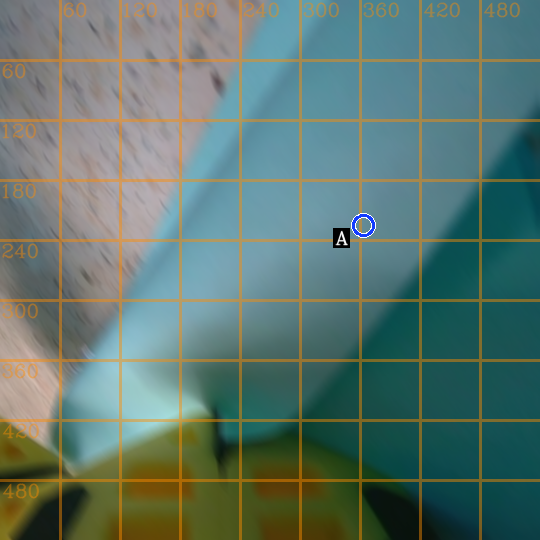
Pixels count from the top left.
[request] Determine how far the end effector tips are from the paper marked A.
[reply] Approximately 59 mm
